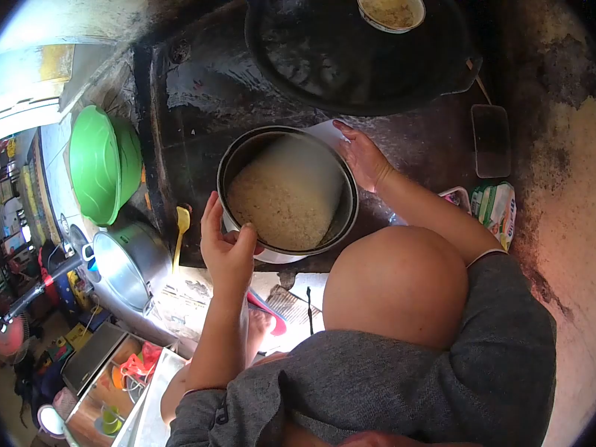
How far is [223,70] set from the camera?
511 millimetres

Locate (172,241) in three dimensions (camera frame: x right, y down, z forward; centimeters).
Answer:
(-43.3, 6.1, 70.3)

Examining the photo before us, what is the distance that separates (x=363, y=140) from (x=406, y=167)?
0.764 feet

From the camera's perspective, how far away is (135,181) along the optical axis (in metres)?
0.574

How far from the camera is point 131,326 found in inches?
45.77

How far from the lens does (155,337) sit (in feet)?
3.540

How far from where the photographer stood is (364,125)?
48.4 centimetres

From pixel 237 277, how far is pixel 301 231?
0.671 ft

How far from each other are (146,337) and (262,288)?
1177 millimetres

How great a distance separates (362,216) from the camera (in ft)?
1.840

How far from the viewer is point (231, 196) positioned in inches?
16.99

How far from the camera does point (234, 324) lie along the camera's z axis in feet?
0.882

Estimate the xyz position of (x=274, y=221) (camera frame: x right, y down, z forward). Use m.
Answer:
(-0.044, -0.004, 0.431)

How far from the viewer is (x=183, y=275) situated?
71.3cm

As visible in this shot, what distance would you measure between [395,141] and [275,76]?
309 mm

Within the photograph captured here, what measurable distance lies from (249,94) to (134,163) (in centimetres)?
38.5

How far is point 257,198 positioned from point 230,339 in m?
0.262

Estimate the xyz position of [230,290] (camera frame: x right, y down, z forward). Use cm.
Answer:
(-8.2, 8.1, 26.3)
